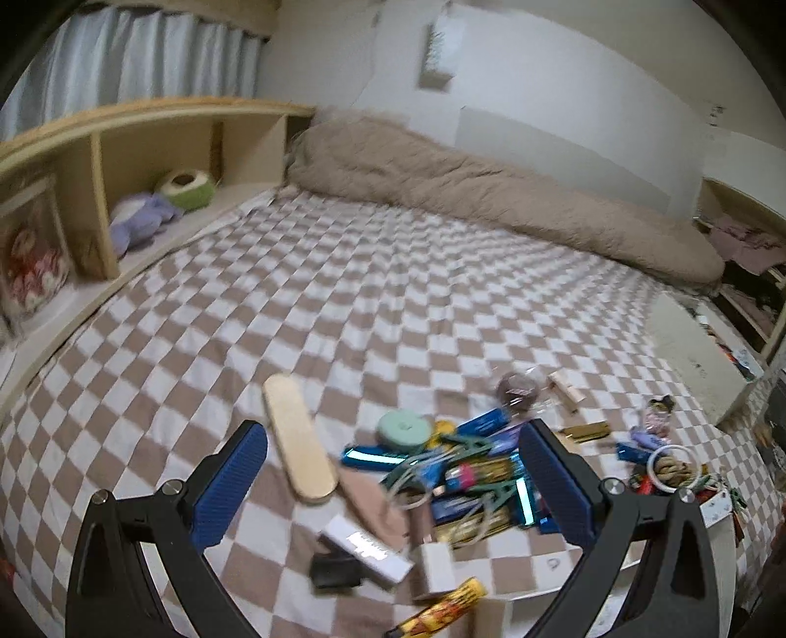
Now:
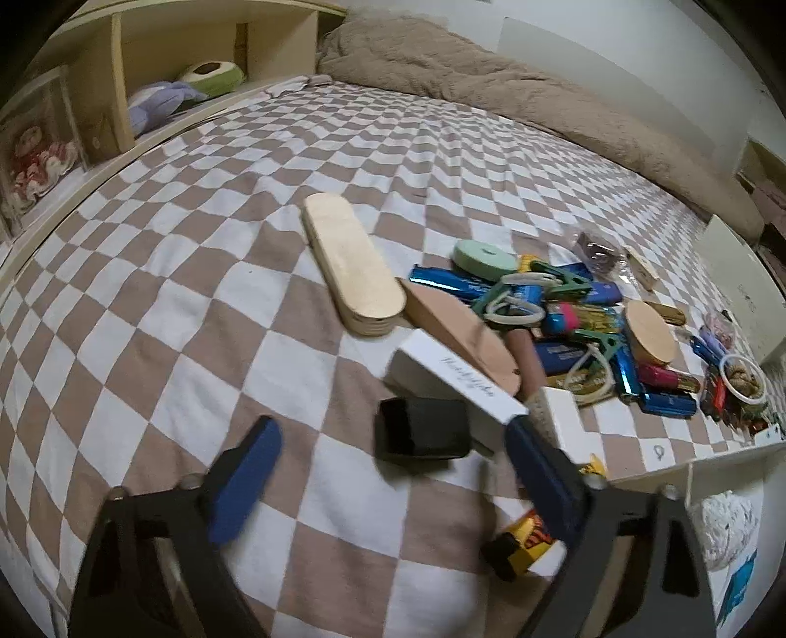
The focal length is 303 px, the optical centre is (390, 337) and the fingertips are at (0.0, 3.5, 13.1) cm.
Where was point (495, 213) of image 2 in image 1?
[426, 367]
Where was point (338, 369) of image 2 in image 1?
[292, 530]
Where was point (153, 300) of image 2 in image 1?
[162, 470]
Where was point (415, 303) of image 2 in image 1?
[343, 483]
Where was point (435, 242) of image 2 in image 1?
[366, 414]
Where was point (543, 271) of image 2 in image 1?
[447, 442]
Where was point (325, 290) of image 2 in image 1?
[282, 471]
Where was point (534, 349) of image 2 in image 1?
[429, 510]
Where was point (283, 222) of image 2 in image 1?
[249, 404]
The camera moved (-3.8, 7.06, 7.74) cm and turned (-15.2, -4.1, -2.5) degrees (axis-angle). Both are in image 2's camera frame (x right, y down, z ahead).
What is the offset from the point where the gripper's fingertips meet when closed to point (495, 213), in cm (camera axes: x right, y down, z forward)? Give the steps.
Same point in image 1: (426, 367)
Lens distortion: too large to triangulate
Depth ≈ 28.2 cm
Right of the camera ≈ 10.9 cm
Down from the camera ≈ -12.9 cm
Offset = (right, down, depth) − fingertips = (10.9, -12.9, 28.2) − (0.0, 3.5, 13.1) = (10.9, -16.4, 15.1) cm
Would the fingertips close on that exact spot? no
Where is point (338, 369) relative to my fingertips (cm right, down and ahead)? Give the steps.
Same point in image 1: (292, 530)
Lens distortion: too large to triangulate
Depth ≈ 13.9 cm
Right of the camera = (x − centre x) × depth / focal length = (338 − 390) × 13.9 / 303 = -2.4 cm
Down from the camera = (y − centre y) × depth / focal length = (369 − 337) × 13.9 / 303 = 1.5 cm
Offset = (right, down, depth) − fingertips = (-2.4, 1.5, 13.9) − (0.0, 3.5, 13.1) = (-2.4, -2.0, 0.8) cm
Would the fingertips close on that exact spot? maybe
